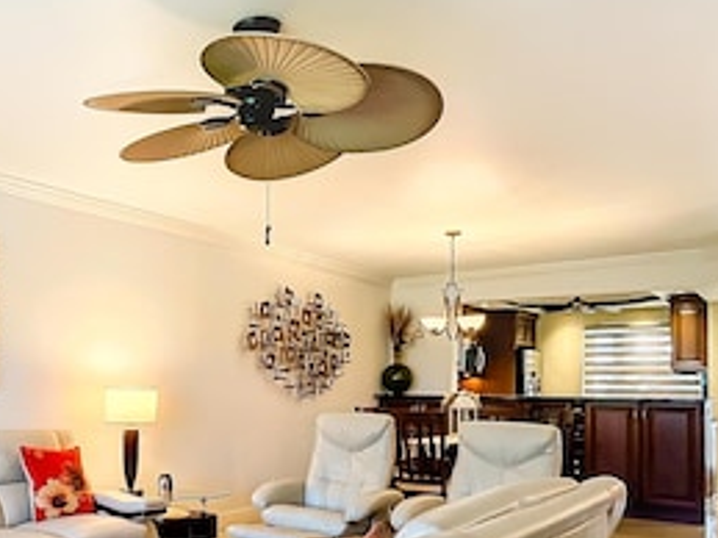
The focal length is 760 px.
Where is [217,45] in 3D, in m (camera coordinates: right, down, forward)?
(-0.40, -0.59, 2.14)

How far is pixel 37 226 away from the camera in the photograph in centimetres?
459

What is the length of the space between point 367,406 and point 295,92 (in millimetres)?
6297

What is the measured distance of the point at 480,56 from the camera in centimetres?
328

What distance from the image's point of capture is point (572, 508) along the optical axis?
205 centimetres

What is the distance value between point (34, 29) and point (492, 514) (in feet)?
7.23

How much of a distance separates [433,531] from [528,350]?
8111 millimetres

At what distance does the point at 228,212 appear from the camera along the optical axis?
18.2 ft

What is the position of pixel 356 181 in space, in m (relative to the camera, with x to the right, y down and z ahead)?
(-0.07, -0.50, 4.93)

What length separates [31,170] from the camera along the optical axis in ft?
14.0

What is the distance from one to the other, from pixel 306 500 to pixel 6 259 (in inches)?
95.3

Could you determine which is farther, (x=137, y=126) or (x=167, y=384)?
(x=167, y=384)

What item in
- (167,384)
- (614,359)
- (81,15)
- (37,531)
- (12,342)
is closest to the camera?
(81,15)

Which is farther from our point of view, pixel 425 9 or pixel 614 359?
pixel 614 359

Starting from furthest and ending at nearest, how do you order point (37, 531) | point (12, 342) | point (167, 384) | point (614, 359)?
point (614, 359) > point (167, 384) > point (12, 342) > point (37, 531)

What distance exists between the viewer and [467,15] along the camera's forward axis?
2936mm

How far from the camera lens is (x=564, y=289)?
330 inches

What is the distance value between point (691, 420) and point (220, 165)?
5109mm

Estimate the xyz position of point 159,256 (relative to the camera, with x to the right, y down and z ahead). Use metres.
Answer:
(-1.50, -0.09, 5.57)

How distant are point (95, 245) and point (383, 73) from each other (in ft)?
10.5

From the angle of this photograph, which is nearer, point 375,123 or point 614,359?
point 375,123

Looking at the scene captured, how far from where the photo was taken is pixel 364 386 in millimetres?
8400

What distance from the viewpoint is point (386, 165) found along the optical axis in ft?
15.2
